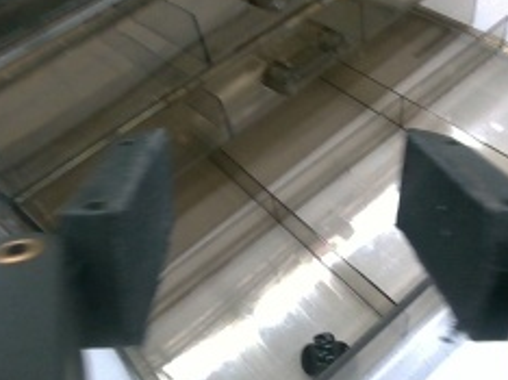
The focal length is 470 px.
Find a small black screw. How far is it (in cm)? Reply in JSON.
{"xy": [322, 352], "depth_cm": 15.1}
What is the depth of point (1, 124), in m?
0.123
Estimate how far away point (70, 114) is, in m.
0.133
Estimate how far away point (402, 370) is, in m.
0.150
